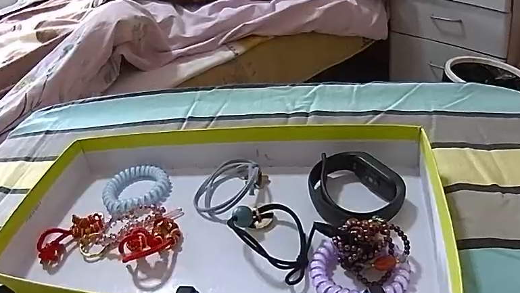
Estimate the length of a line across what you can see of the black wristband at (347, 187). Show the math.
Real size ≈ 6.0 cm
Endpoints: (309, 191), (403, 182)
Apparent size = √((403 - 309)² + (191 - 182)²) = 94 px
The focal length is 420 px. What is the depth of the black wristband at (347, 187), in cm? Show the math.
Depth = focal length × real size / apparent size = 420 × 6.0 / 94 = 26.8 cm
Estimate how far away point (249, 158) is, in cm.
31.1
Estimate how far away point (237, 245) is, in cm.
25.2
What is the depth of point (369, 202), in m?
0.268
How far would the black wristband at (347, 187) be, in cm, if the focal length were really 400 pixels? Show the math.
Depth = focal length × real size / apparent size = 400 × 6.0 / 94 = 25.5 cm
